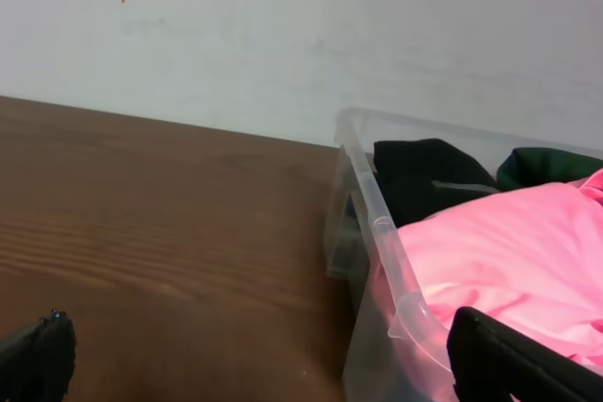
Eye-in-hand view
(1) How deep is the pink garment near column 523, row 254 relative to the fingertips, in the gripper's pointing direction?
Solution: Approx. 11.2 centimeters.
(2) Give the straight-line distance between the green garment near column 537, row 166 and the tool tip.
Solution: Approx. 34.7 centimeters.
(3) L/R offset to the pink garment near column 523, row 254 from the tips?
Solution: 15.3 centimeters to the right.
